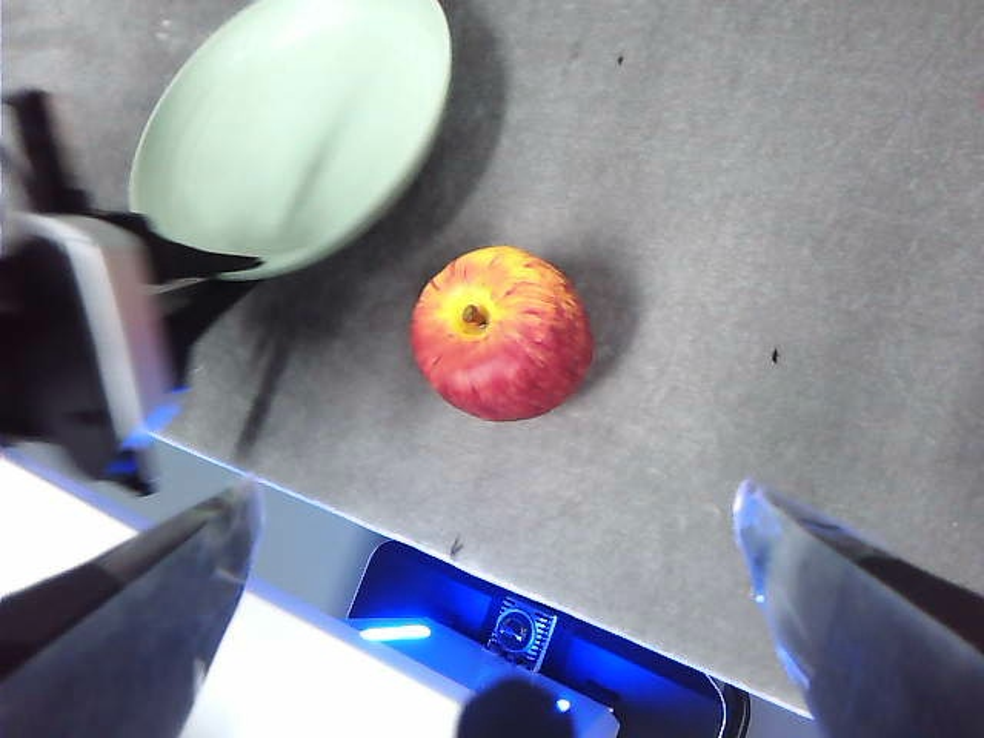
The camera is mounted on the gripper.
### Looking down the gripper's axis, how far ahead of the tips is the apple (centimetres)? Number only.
13.2

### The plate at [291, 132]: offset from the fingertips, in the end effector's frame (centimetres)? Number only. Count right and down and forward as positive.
-12.3, -5.3, 31.3

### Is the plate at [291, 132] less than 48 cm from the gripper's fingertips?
Yes

